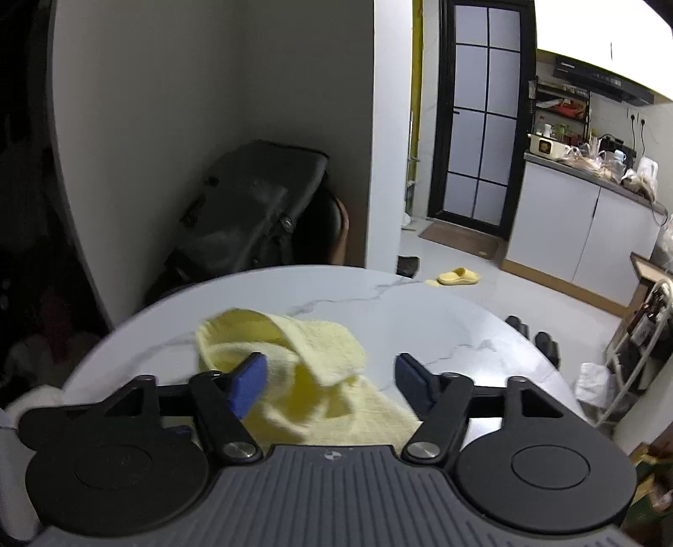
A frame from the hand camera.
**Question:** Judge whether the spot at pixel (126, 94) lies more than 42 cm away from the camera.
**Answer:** yes

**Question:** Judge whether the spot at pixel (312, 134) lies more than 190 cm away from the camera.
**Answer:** no

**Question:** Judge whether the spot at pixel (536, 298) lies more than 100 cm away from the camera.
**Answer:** yes

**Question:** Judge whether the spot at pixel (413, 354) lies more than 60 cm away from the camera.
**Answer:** no

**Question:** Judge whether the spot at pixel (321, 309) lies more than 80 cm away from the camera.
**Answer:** no

